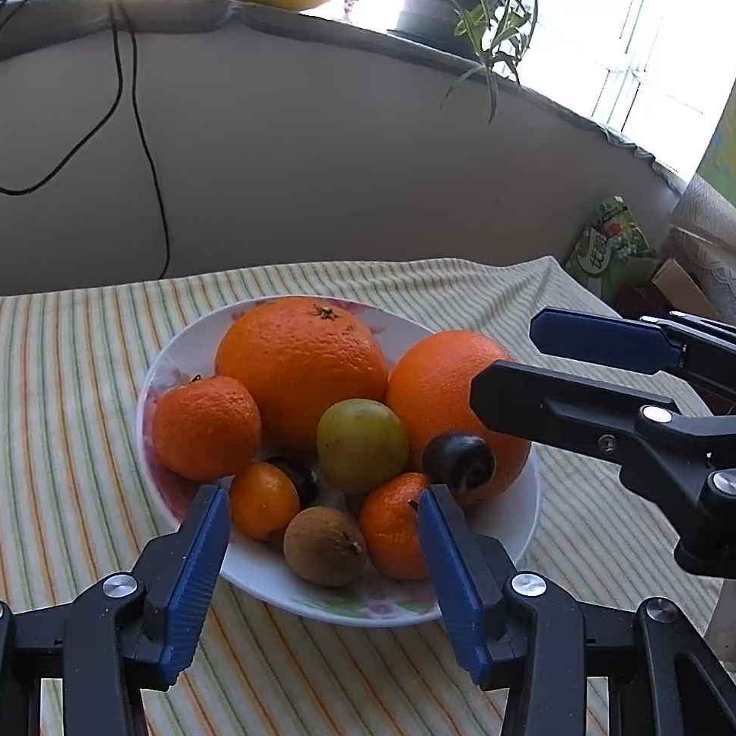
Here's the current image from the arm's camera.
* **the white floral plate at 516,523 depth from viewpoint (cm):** 17.7
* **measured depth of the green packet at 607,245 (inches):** 29.2
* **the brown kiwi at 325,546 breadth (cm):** 2.7
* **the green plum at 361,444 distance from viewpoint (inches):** 6.2
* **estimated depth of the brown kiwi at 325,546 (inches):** 5.5
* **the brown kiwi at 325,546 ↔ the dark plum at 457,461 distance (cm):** 4.9
